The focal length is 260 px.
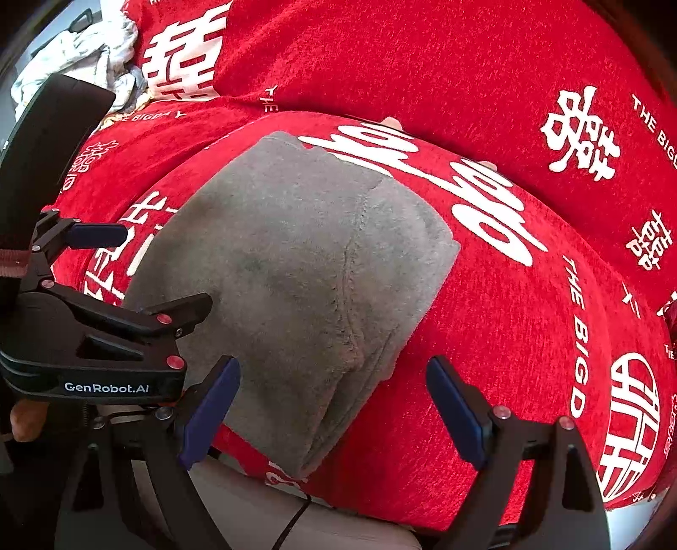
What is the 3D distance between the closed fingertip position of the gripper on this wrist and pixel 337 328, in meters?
0.024

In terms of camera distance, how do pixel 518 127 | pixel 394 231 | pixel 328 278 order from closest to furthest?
1. pixel 328 278
2. pixel 394 231
3. pixel 518 127

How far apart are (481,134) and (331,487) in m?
0.509

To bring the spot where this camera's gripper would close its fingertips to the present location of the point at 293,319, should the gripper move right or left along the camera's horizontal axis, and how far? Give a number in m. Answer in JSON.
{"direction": "left", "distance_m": 0.024}

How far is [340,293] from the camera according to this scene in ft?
0.529

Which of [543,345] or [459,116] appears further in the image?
[459,116]

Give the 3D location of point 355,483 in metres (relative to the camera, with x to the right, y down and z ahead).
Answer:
(0.018, 0.153, 0.163)

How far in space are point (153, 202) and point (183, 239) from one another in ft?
0.508

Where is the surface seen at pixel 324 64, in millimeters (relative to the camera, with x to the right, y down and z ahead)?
(-13, -384, 325)

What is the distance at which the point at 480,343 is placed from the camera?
0.193 m

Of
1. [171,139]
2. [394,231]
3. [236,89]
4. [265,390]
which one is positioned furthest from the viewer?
[236,89]

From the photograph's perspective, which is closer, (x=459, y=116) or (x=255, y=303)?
(x=255, y=303)

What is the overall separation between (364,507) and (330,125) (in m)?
0.521

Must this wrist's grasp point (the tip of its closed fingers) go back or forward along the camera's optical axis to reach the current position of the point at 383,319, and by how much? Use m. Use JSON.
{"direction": "forward", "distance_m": 0.026}

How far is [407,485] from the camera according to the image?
15.4cm

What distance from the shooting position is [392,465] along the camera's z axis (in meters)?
0.159

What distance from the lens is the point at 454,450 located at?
0.513 feet

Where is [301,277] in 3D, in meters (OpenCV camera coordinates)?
(-0.019, -0.007, 0.167)

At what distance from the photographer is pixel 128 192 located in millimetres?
288

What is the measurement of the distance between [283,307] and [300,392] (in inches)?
2.06

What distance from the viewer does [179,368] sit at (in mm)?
81

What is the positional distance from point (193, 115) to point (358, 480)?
0.658 m

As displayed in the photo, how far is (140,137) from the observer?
1.141ft

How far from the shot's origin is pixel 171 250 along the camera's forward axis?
17.3 cm

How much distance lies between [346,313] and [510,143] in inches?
16.25

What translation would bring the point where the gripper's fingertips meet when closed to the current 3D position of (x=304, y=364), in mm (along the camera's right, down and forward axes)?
(-16, 6, 12)

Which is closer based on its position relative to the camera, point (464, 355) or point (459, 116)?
point (464, 355)
